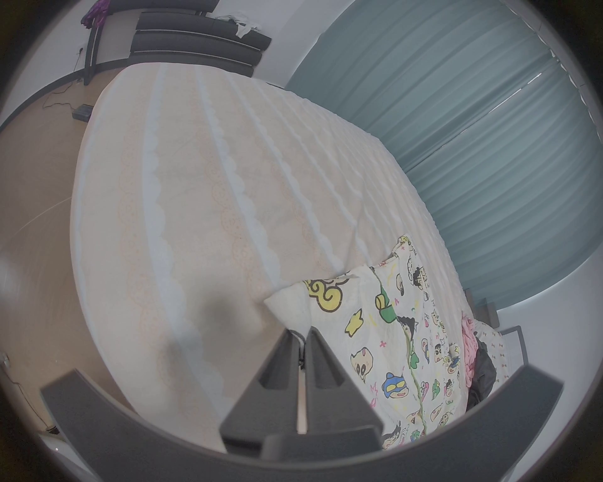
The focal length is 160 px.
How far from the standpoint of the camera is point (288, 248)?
15.5 cm

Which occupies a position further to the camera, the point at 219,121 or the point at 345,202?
the point at 345,202

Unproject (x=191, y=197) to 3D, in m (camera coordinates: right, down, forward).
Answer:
(-0.091, -0.036, 0.118)

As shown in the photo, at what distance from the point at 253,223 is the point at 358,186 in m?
0.26

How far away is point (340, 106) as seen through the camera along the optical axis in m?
1.25

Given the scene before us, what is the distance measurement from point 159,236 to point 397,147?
1578mm

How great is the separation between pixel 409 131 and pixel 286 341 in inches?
62.63

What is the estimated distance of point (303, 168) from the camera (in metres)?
0.23

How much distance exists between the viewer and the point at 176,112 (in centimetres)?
14.0

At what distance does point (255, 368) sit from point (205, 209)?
0.13 metres

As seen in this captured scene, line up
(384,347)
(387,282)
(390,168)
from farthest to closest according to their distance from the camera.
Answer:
(390,168) → (387,282) → (384,347)

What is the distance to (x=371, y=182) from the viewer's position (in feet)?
1.30

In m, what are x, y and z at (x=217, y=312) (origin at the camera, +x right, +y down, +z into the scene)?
(-0.057, 0.048, 0.098)

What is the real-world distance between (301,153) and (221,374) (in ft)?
0.95

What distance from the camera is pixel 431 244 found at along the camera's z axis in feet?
1.89

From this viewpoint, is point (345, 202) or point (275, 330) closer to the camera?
point (275, 330)

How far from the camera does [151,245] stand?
8.8cm

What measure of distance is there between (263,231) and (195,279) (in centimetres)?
6.9

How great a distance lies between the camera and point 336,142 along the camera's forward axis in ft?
1.28

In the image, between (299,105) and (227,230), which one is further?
(299,105)

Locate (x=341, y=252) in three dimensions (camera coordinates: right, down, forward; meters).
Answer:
(0.049, 0.014, 0.196)

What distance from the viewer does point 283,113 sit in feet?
0.99

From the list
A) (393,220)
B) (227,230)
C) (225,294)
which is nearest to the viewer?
(225,294)
